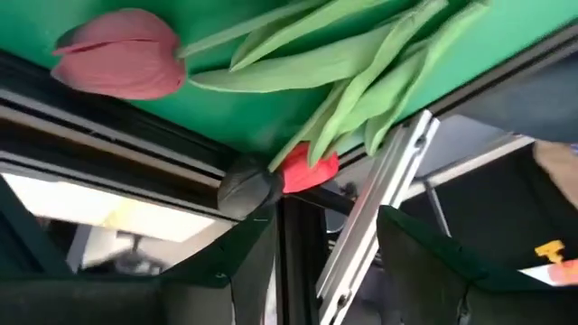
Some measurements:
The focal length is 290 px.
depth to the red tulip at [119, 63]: 4.3 inches
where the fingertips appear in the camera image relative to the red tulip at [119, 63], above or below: below
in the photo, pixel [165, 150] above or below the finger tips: above
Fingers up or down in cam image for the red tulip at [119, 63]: up
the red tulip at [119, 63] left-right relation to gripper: left
